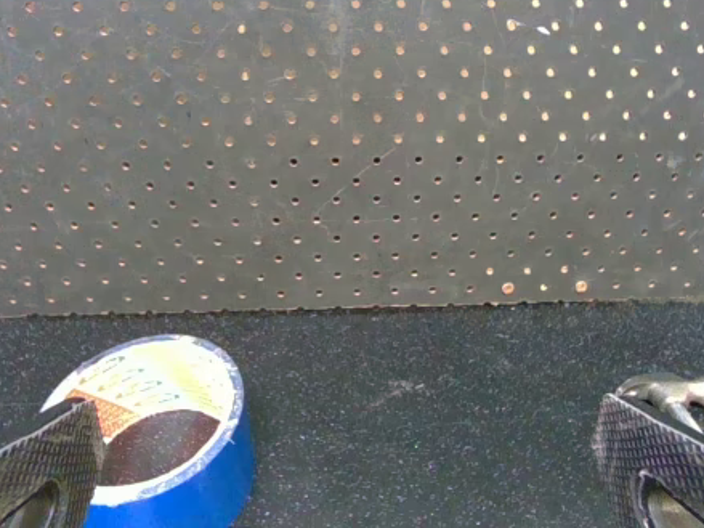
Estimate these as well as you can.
Q: How far are you from the tape roll at <153, 416>? Measure from the fingertips. Use m. Format: JSON
A: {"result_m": 0.225}
